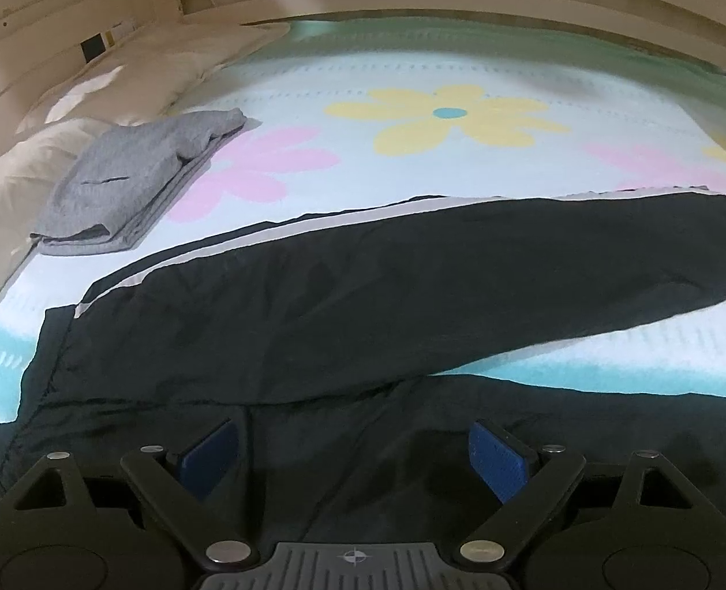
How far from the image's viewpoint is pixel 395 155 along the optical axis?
1.670 feet

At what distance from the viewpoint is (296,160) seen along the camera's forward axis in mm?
525

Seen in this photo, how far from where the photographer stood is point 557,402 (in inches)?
10.12

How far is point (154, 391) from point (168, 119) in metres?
0.48

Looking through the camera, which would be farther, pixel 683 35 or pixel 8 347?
pixel 683 35

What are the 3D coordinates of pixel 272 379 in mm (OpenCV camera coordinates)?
(-61, 56, 286)

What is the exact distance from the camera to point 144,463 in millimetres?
84

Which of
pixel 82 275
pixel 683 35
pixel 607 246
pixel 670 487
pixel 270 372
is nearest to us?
pixel 670 487

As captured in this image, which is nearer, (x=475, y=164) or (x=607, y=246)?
(x=607, y=246)

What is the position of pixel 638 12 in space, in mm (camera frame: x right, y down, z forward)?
(712, -764, 799)

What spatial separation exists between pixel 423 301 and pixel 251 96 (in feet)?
1.93

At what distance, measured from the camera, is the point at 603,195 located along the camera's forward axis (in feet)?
1.37

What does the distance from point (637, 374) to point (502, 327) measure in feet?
0.38

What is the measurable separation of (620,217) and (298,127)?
438 mm

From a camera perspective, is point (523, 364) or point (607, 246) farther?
point (607, 246)

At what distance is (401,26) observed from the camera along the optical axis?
94.4 cm

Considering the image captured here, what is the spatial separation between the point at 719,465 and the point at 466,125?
0.50 metres

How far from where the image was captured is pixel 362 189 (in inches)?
18.29

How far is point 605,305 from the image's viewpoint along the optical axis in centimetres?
30.1

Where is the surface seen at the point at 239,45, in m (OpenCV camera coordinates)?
(-0.301, -0.623, 0.930)

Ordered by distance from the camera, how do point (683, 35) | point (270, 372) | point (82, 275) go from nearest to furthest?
point (270, 372), point (82, 275), point (683, 35)

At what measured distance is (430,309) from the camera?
0.31 m

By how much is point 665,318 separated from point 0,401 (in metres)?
0.61
